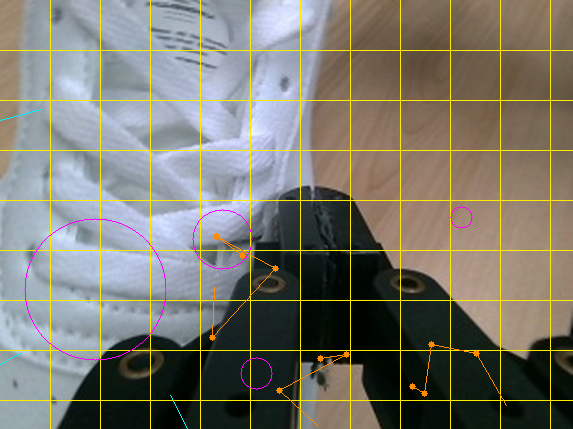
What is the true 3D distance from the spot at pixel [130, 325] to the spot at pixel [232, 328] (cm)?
5.2 cm

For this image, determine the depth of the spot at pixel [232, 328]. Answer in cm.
6.0 cm

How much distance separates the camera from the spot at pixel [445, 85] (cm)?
24.7 cm

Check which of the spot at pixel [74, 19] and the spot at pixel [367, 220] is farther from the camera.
the spot at pixel [367, 220]

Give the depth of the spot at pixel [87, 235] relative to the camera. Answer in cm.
10.1 cm

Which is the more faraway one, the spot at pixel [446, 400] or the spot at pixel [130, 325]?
the spot at pixel [130, 325]

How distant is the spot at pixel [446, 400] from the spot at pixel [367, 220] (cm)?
14.5 cm

